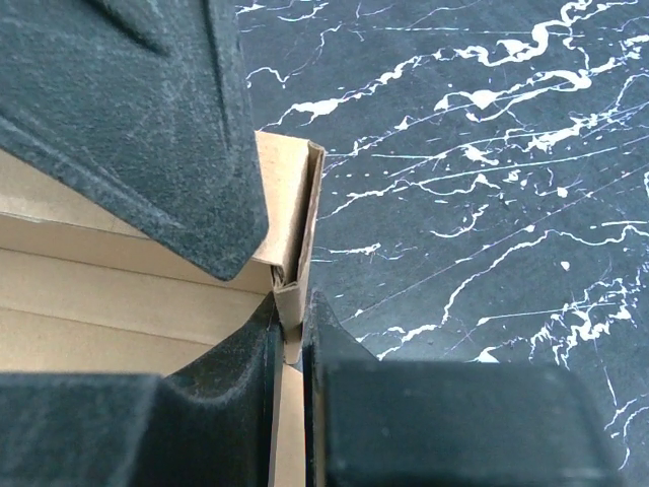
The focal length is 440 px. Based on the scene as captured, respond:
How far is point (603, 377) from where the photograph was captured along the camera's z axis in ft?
0.703

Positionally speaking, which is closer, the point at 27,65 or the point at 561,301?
the point at 27,65

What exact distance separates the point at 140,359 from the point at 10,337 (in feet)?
0.192

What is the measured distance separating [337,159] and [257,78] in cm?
7.9

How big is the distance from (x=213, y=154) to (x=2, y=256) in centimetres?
19.0

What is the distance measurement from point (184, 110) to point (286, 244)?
3.0 cm

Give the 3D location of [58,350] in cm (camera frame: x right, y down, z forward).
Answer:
(-11.8, 4.8, 19.1)

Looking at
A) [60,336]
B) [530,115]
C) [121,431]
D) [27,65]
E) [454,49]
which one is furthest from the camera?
[454,49]

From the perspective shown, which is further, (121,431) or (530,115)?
(530,115)

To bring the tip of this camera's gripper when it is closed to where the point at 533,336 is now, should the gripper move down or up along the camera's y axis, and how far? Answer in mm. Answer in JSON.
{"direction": "down", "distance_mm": 27}

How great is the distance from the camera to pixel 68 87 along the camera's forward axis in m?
0.058

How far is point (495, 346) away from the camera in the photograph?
0.710 feet

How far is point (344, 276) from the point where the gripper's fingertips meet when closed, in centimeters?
7.9

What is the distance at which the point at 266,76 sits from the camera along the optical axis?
0.283 metres

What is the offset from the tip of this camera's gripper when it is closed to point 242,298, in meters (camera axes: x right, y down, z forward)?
(-0.028, 0.007, 0.059)

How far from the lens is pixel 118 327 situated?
197 millimetres

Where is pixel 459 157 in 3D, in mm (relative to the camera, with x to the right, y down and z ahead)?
(82, -52, 267)

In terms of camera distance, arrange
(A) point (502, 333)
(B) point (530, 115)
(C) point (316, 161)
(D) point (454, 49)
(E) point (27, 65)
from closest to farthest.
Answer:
1. (E) point (27, 65)
2. (C) point (316, 161)
3. (A) point (502, 333)
4. (B) point (530, 115)
5. (D) point (454, 49)

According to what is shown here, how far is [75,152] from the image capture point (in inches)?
2.35

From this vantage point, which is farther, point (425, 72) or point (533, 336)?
point (425, 72)

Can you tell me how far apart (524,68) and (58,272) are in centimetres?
31.6

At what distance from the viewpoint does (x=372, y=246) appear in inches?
9.26

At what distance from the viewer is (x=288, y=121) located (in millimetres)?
268

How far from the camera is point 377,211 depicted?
24.5 centimetres

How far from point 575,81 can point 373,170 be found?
6.69 inches

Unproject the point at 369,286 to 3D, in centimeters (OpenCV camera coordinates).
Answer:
(2.3, 2.2, 22.5)

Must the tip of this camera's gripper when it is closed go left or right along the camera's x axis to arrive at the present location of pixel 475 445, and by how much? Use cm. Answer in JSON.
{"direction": "right", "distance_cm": 2.1}
